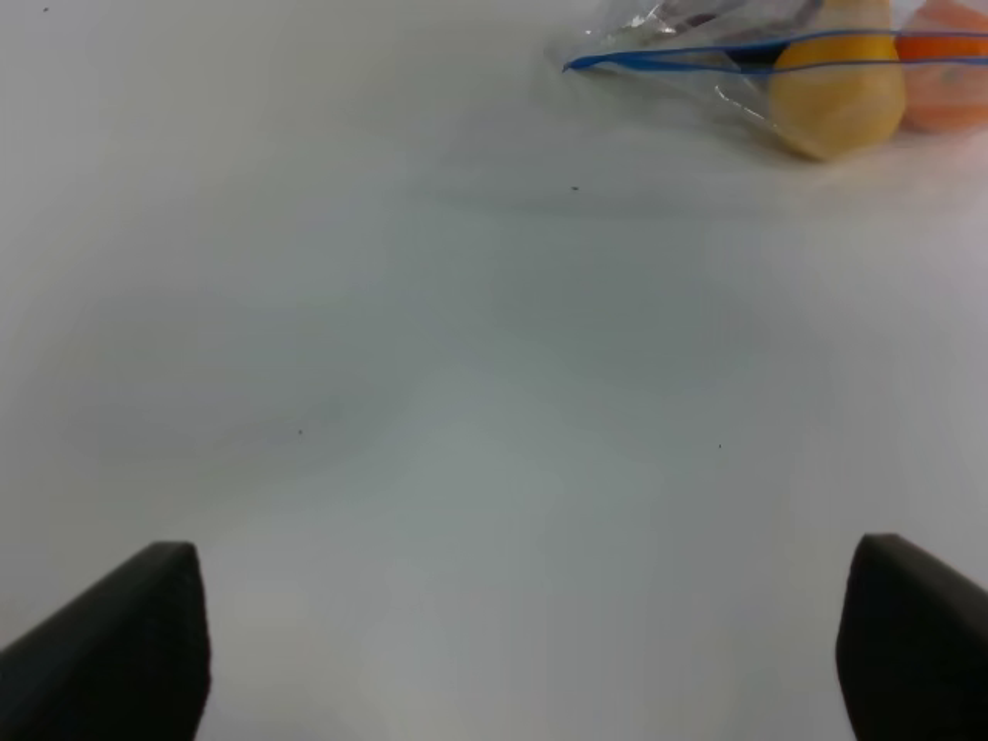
| the orange fruit at (945, 93) depth | 17.7in. |
| the bag at (831, 76) lateral offset from jaws | 6.0in to the right. |
| offset from gripper axis to the yellow pear at (831, 111) | 6.1in to the right and 0.6in up. |
| the orange fruit at (945, 93) side-to-side offset | 8.3in to the right. |
